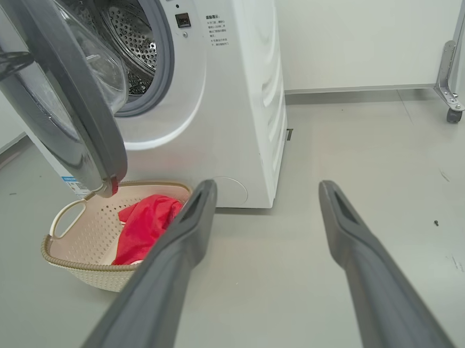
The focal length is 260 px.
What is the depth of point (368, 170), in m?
0.740
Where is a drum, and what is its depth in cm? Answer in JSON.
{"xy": [129, 31], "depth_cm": 72.6}
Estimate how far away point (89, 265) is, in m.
0.455
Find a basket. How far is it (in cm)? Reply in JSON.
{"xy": [92, 228], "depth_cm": 61.0}
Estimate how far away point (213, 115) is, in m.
0.493
